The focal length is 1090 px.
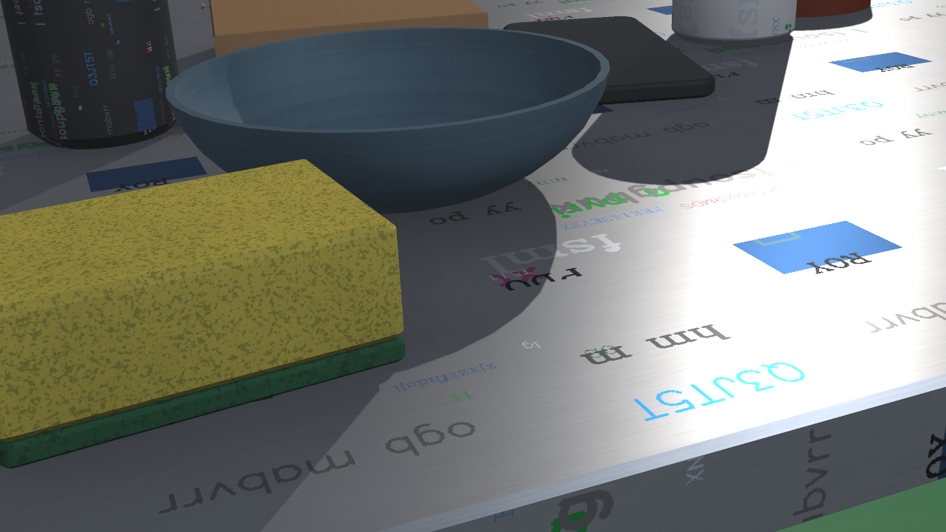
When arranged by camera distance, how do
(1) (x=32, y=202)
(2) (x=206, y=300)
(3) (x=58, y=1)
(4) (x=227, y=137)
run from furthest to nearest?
(3) (x=58, y=1) → (1) (x=32, y=202) → (4) (x=227, y=137) → (2) (x=206, y=300)

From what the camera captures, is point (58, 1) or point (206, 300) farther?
point (58, 1)

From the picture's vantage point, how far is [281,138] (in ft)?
1.042

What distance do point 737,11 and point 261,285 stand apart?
15.58 inches

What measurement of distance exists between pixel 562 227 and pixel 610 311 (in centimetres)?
6.3

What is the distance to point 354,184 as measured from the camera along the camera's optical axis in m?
0.326

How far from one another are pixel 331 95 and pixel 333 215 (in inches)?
7.43

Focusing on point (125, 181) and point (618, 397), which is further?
point (125, 181)

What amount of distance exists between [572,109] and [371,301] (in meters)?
0.113

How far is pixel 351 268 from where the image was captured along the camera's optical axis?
254 mm

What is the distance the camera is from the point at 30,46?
432 millimetres

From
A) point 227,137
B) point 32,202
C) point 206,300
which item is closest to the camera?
point 206,300

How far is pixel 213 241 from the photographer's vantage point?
0.249 m

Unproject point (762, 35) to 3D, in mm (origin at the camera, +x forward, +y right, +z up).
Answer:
(573, 151, 121)

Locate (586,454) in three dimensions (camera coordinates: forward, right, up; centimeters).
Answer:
(22.9, 2.4, -4.0)

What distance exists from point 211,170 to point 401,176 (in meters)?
0.124

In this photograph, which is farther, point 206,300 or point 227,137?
point 227,137

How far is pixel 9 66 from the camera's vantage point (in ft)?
1.989

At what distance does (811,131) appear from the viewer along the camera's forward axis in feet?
1.421

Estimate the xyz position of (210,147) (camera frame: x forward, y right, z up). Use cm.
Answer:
(34.1, -8.2, 3.7)

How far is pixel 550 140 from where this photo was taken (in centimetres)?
34.2

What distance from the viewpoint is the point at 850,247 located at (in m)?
0.324

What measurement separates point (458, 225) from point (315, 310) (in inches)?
4.25
